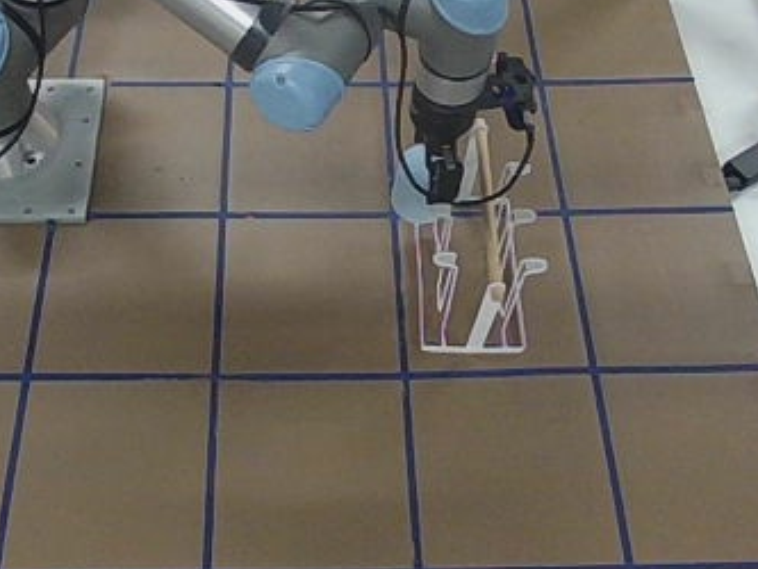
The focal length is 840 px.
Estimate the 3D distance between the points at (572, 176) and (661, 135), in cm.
16.0
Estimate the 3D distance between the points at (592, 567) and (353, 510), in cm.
27.5
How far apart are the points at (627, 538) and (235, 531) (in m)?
0.449
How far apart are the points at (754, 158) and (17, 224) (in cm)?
110.9
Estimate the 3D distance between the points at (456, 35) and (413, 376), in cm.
45.6
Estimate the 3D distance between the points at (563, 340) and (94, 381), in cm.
60.2
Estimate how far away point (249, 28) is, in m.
0.728
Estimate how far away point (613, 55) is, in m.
1.326
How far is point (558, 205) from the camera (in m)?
1.184
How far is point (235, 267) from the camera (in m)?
1.146
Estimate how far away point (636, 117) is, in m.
1.262
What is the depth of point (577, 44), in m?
1.340
